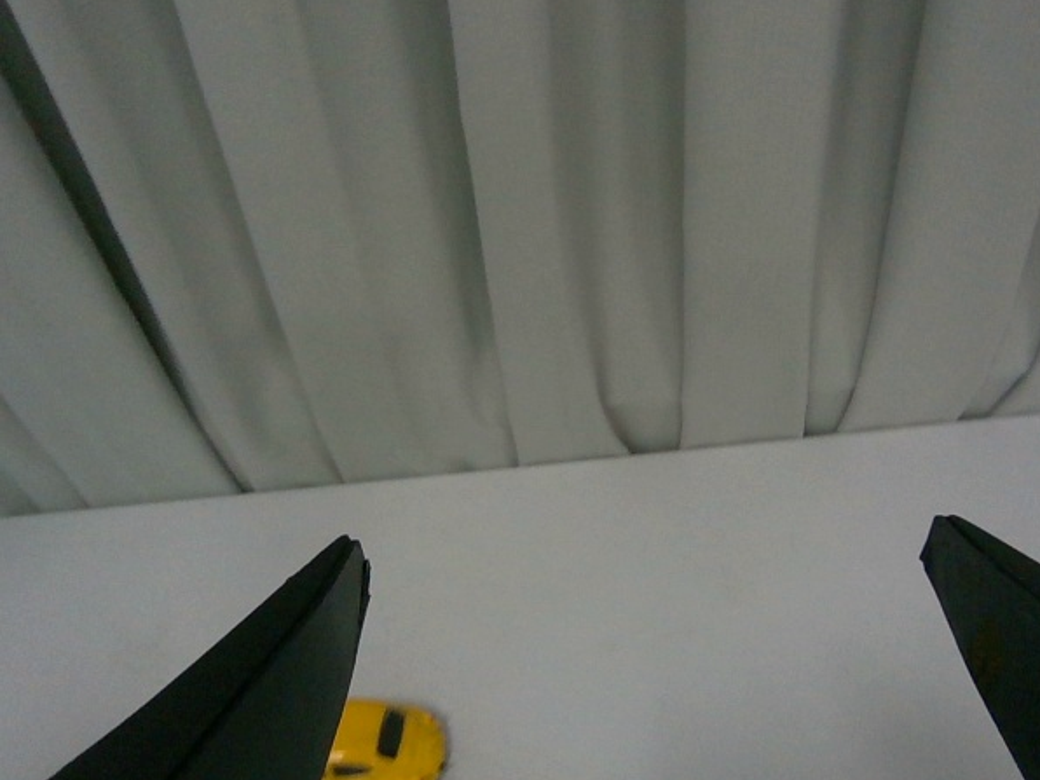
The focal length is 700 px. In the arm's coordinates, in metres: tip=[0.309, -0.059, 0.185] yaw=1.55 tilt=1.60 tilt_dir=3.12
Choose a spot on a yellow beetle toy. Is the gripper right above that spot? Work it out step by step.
Yellow beetle toy: pixel (386, 749)
Spot straight below the gripper: below the image
Gap right in the image ≈ -0.120 m
Gap up in the image ≈ 0.135 m
Image right, in the arm's axes = (cos(yaw), sin(yaw)) = (cos(1.55), sin(1.55)) = (0.021, 1.000)
Image up, in the arm's axes = (-sin(yaw), cos(yaw)) = (-1.000, 0.021)
Move = gap right · image right + gap up · image up = -0.120 · (0.021, 1.000) + 0.135 · (-1.000, 0.021) = (-0.138, -0.117) m
Goal = tip + move = (0.309, -0.059) + (-0.138, -0.117) = (0.171, -0.176) m
Length of the move = √((-0.138)² + (-0.117)²) = 0.181 m
Lined up (within 0.02 m)? 0.181 ≥ 0.02, so no
